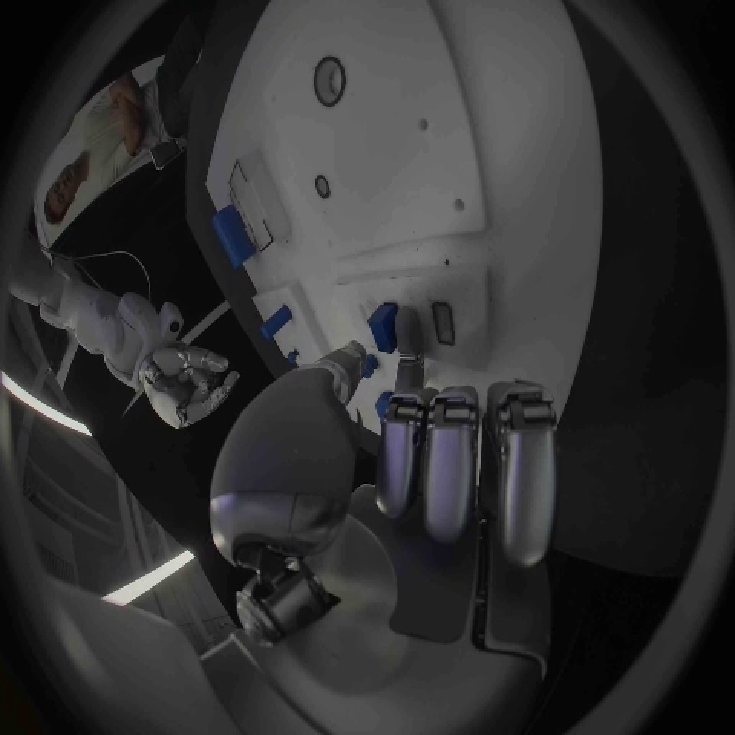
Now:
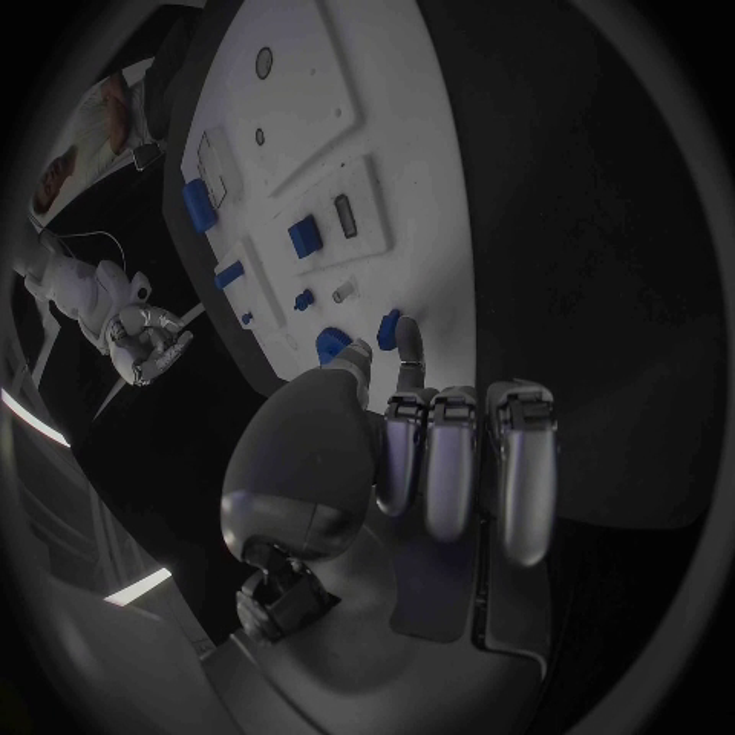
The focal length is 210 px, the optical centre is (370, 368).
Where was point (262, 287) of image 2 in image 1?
[315, 337]
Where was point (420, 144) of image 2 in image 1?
[553, 284]
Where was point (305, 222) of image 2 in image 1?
[391, 317]
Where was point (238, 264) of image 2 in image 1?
[285, 308]
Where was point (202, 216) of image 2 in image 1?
[239, 252]
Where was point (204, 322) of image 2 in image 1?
[232, 318]
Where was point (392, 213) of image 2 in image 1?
[499, 336]
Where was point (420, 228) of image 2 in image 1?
[525, 360]
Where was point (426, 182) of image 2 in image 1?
[546, 324]
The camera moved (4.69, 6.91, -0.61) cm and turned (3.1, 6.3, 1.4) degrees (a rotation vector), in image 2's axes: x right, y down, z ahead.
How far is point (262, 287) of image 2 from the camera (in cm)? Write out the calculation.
Same point in image 1: (315, 337)
Lens distortion: too large to triangulate
Depth ≈ 24.1 cm
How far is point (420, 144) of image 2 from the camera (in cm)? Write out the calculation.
Same point in image 1: (553, 284)
Lens distortion: too large to triangulate
Depth ≈ 8.7 cm
